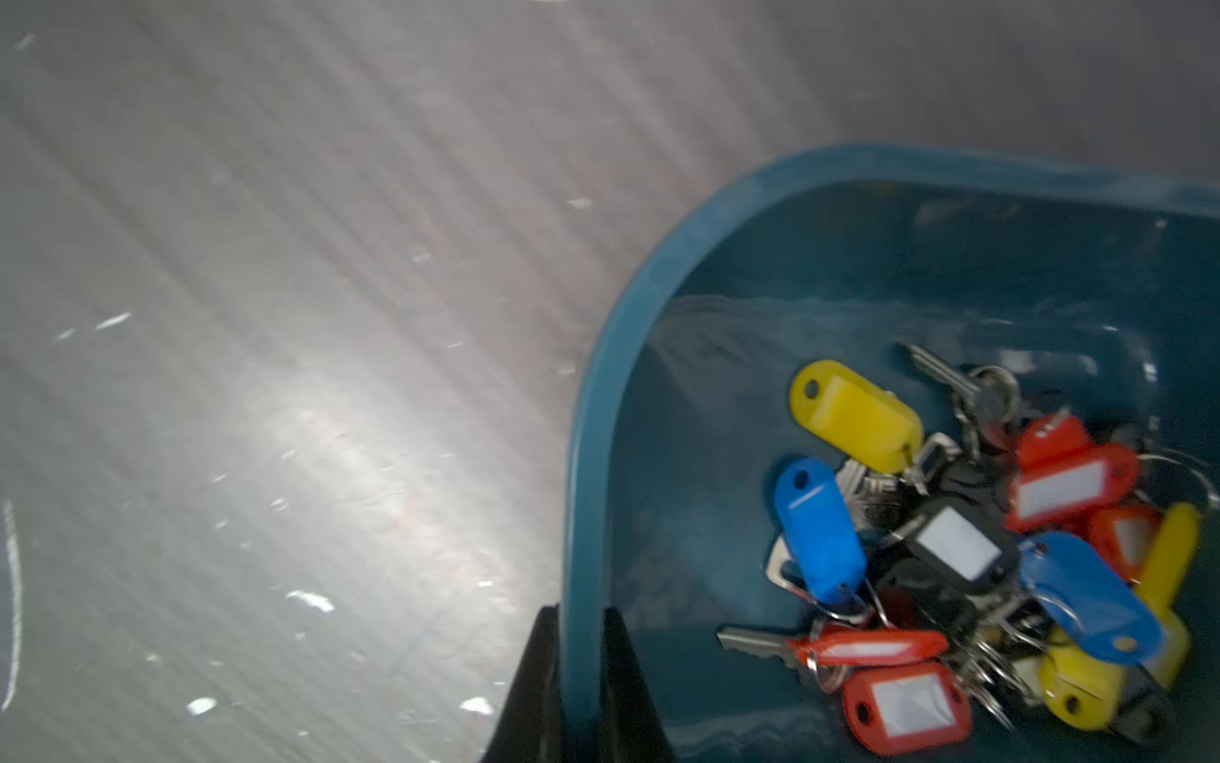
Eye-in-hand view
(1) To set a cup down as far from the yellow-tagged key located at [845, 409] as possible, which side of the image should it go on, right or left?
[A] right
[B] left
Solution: [B]
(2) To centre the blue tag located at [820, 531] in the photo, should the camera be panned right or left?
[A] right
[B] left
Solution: [A]
